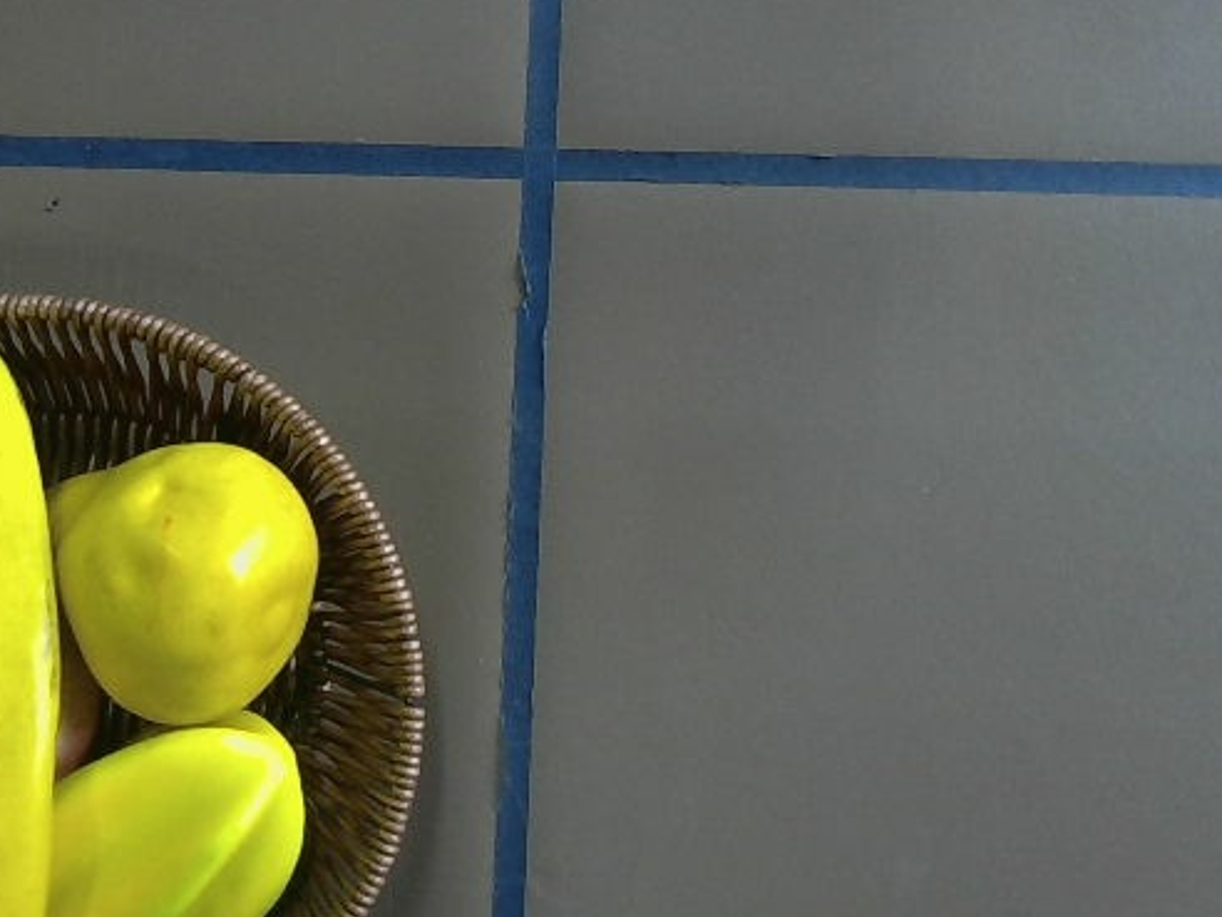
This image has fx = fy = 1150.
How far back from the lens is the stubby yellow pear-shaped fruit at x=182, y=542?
about 0.292 meters
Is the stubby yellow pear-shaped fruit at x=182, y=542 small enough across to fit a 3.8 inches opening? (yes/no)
yes
